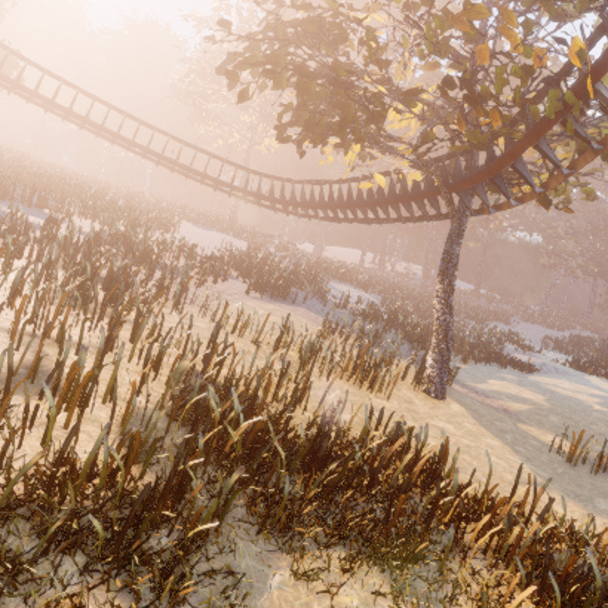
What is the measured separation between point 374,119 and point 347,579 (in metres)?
11.1

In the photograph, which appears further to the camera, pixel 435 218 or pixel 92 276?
pixel 435 218

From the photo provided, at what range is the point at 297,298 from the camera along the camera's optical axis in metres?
24.4

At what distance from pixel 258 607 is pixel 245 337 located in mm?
9622

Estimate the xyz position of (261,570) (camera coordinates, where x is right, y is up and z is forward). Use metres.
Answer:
(-0.54, -3.31, 6.00)

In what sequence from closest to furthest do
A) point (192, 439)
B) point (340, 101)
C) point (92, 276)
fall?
point (192, 439) → point (92, 276) → point (340, 101)

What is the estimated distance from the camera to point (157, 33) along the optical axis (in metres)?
74.1

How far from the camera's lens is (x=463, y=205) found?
16009 millimetres

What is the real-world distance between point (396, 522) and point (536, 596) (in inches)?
89.1

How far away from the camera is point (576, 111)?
10308 millimetres

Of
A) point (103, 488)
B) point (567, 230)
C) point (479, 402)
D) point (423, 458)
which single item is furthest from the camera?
point (567, 230)

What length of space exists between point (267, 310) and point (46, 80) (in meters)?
57.2

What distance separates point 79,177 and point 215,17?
19.0 metres

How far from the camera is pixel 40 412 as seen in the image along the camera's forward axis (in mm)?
6984

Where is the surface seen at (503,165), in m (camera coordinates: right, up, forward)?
(5.42, 3.81, 13.15)

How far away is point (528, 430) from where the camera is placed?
16.3m

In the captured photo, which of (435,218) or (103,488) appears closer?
(103,488)

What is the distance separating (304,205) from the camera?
26.3 meters

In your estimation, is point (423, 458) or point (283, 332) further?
point (283, 332)

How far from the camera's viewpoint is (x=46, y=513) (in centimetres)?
507

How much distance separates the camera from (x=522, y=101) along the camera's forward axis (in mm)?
11362

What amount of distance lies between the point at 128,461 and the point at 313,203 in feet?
70.0

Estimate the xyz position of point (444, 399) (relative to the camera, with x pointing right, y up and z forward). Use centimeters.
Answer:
(469, -321, 1639)
